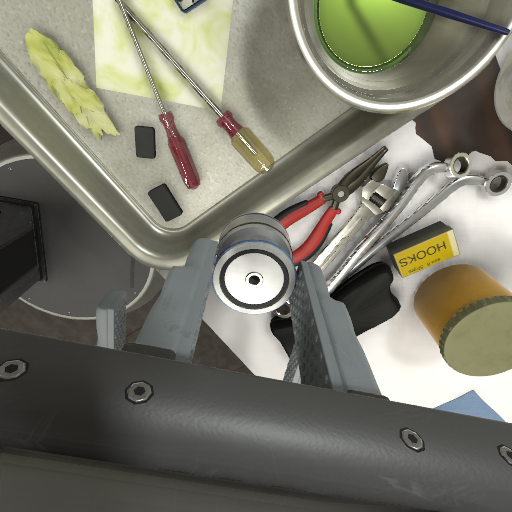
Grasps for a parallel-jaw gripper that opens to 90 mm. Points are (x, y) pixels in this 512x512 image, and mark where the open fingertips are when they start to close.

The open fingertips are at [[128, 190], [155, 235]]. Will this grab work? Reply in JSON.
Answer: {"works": false, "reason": "misses"}

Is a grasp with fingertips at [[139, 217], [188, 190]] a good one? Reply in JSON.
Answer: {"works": false, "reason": "blocked"}

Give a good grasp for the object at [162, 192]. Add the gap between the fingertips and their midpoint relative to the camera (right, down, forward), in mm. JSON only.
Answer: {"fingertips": [[151, 211], [181, 191]], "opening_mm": 33, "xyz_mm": [-78, -47, 285]}

